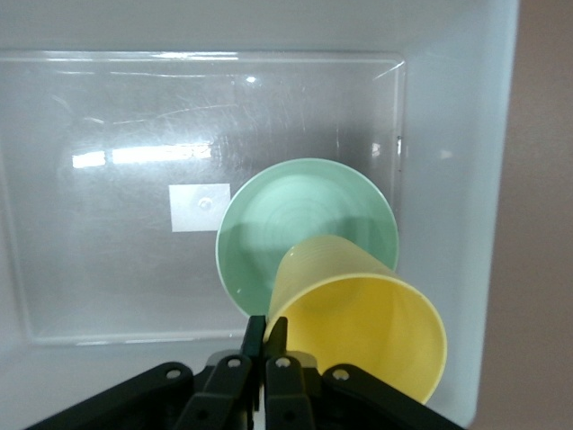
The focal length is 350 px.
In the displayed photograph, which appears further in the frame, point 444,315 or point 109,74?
point 109,74

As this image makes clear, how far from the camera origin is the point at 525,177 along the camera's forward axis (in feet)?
0.910

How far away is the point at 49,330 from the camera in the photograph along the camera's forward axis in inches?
10.85

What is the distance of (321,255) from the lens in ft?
0.609

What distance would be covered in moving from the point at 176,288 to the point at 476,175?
0.224 metres

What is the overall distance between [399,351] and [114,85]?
0.825ft

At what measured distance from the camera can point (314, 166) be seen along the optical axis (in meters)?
0.247

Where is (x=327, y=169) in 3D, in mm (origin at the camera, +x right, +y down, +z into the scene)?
(29, -31, 242)

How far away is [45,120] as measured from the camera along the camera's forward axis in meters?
0.248

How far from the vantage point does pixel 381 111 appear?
262 mm

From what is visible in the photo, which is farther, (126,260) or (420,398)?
(126,260)

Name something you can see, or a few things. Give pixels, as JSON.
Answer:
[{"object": "clear box", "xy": [106, 304]}]

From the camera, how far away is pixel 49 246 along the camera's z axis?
264 millimetres

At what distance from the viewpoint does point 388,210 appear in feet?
0.775

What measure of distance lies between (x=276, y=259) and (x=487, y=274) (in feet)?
0.481

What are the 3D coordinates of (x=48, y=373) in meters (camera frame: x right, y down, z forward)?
(-0.172, 0.115, 0.250)

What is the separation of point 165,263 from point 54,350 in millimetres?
113

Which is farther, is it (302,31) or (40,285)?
(40,285)
